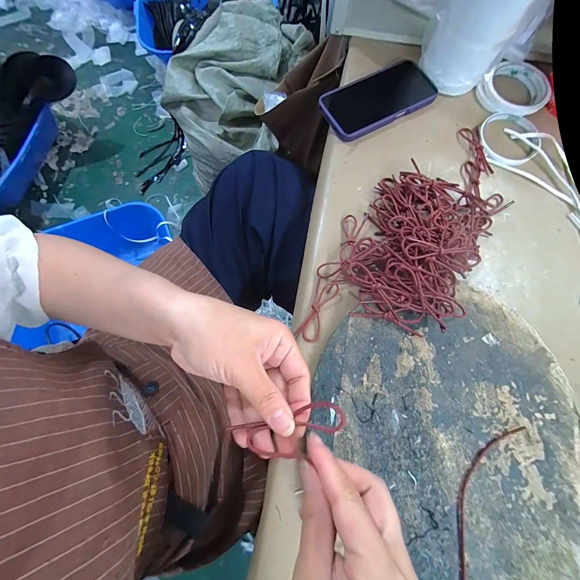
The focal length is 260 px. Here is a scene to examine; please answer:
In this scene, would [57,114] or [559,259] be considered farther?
[57,114]

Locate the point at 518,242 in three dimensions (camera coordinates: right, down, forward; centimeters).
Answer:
(28.8, -6.0, 33.3)

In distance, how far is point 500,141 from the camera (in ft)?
1.195

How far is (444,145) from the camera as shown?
0.365 metres

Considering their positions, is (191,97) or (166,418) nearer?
(166,418)

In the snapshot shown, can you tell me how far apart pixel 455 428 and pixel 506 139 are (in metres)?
0.384

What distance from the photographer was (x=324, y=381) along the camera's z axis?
0.282 m

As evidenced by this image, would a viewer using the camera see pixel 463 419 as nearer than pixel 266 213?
Yes

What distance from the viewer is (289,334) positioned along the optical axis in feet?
0.666

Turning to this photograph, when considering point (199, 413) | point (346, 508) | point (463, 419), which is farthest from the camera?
point (199, 413)

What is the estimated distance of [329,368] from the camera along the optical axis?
0.936 ft

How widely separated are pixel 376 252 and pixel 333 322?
95 mm

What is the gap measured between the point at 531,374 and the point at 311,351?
0.235 m

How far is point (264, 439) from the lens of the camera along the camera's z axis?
7.28 inches

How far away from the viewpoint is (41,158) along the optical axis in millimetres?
1003

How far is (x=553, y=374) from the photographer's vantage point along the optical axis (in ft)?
0.928

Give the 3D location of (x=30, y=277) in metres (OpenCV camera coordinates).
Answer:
(-0.218, -0.011, 0.222)

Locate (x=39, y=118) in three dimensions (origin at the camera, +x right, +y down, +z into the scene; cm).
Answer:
(-85.4, -58.6, 90.1)

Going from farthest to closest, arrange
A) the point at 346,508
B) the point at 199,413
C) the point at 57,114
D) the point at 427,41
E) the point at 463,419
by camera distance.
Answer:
the point at 57,114
the point at 427,41
the point at 199,413
the point at 463,419
the point at 346,508

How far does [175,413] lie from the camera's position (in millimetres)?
300

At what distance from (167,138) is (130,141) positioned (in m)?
0.145

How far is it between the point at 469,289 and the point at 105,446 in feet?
1.254

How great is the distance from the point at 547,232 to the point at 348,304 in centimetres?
26.9
